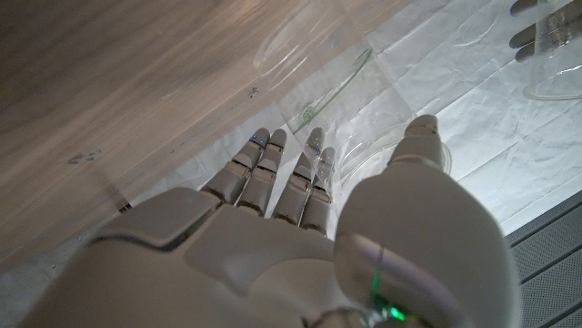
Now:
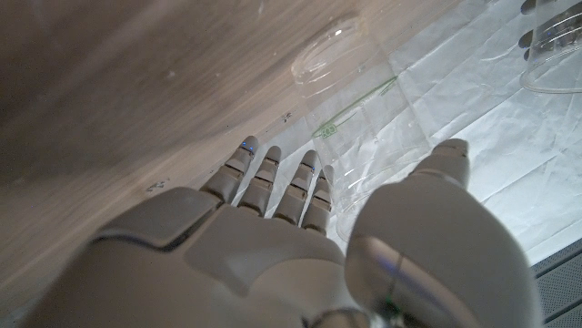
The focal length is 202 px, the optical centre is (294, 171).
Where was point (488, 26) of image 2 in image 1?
[462, 11]
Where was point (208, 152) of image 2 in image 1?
[149, 121]
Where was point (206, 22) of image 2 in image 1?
out of view
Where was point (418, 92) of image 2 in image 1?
[395, 76]
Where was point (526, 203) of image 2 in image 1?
[489, 187]
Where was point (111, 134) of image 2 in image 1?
out of view
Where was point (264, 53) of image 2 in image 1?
out of view
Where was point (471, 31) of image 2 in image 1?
[446, 15]
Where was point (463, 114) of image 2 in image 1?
[436, 99]
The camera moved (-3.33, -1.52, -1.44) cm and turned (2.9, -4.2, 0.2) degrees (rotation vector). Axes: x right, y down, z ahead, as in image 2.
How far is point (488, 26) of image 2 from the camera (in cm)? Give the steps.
Match in image 1: (462, 11)
Lens distortion: small, but non-square pixels can throw off triangulation
Depth by eye ~ 60.9 cm
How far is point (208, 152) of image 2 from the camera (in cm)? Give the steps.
Match in image 1: (149, 121)
Lens distortion: small
Corrected for the turn = (149, 121) rotated by (-2.9, 4.2, -0.2) degrees = (172, 134)
Parallax in x = 172 - 208 = -36 px
Pixels from centre = 172 - 294 = -122 px
Depth = (focal length * move right - pixels from centre * move ahead) / parallax = (202 * (-3.33) - (-122) * (-1.44)) / (-36) = (-672.66 - 175.68) / (-36) = -848.34 / (-36) = 23.6 cm
